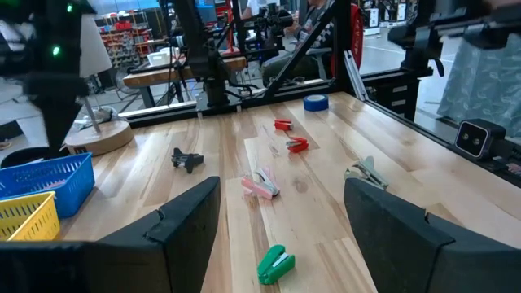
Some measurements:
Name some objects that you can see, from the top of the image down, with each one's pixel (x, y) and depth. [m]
1. white bucket: [156, 59], 1.924 m
2. blue tape roll: [314, 102], 0.657 m
3. red stapler: [286, 124], 0.582 m
4. round wooden base: [114, 135], 0.608 m
5. black camera: [475, 137], 0.388 m
6. red stapler: [295, 145], 0.487 m
7. black plastic clamp: [189, 161], 0.475 m
8. blue plastic basket: [72, 177], 0.394 m
9. pink stapler: [266, 188], 0.398 m
10. yellow plastic basket: [34, 217], 0.310 m
11. green stapler: [277, 263], 0.263 m

